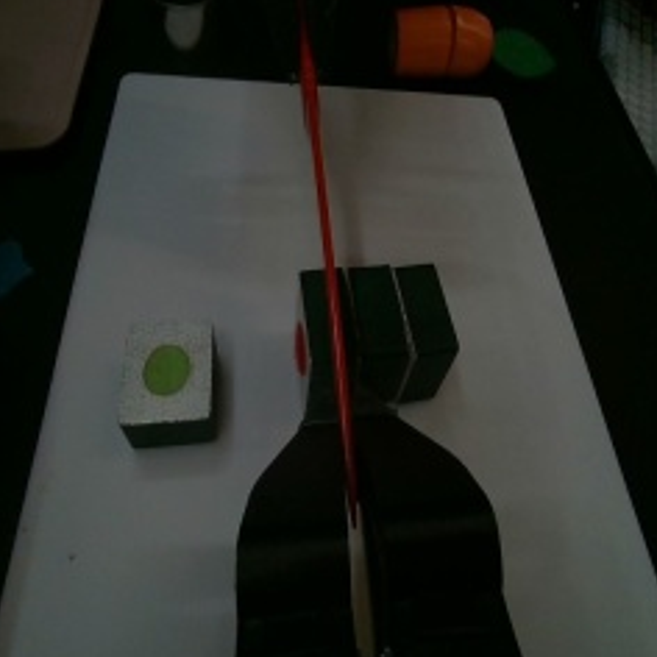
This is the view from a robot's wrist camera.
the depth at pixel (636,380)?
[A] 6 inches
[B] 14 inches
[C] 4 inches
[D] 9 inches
D
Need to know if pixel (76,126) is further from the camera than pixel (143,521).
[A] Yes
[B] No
A
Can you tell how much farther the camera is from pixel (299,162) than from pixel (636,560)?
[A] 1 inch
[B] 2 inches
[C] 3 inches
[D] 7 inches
C
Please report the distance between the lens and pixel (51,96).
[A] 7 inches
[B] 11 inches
B
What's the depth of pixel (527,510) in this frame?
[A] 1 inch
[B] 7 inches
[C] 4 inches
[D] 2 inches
B
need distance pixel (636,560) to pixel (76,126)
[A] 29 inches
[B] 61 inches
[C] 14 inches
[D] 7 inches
C
